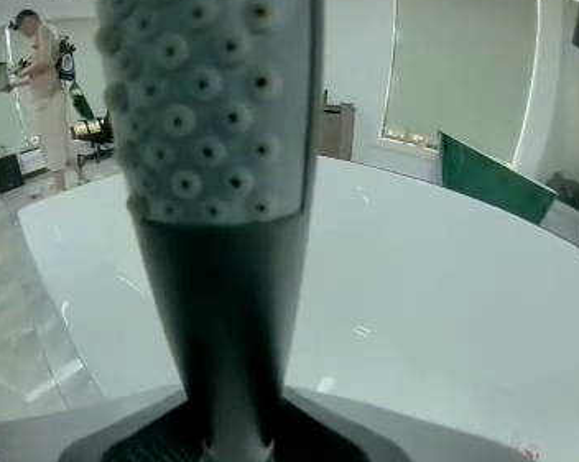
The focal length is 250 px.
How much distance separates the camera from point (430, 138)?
299.1 cm

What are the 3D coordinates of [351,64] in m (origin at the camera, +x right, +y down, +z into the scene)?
(0.868, -2.164, 3.044)

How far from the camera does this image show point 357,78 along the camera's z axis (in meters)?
3.083

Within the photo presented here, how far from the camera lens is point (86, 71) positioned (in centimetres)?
310.7

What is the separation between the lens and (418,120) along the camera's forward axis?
2.991 m

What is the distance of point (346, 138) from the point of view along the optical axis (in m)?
3.127

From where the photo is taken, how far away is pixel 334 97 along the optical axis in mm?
3309

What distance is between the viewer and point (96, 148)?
345.7 cm

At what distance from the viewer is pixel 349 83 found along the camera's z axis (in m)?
3.151

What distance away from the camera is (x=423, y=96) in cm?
284.7

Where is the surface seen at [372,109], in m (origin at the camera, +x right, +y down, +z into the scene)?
(1.112, -1.582, 3.159)

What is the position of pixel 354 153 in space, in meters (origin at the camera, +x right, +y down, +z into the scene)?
(0.907, -1.065, 3.453)
